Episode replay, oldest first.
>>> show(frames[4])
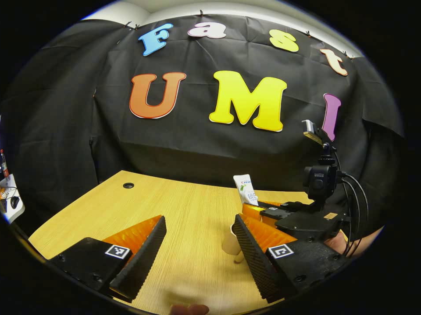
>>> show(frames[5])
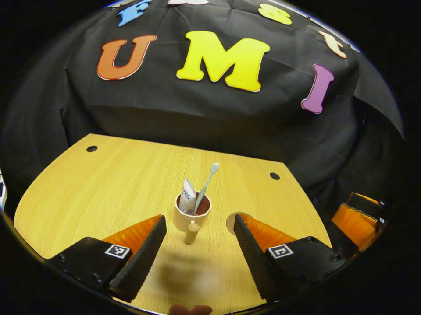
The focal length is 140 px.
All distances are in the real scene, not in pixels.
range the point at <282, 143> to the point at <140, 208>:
25.4 inches
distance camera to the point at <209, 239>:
10.2 inches
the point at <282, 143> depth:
24.1 inches
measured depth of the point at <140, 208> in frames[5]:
11.3 inches
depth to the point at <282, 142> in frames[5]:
24.0 inches
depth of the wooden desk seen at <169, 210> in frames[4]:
16.3 inches
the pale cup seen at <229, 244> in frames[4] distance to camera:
10.3 inches
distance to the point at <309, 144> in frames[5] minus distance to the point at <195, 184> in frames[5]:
6.4 inches
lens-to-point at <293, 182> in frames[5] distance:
21.5 inches
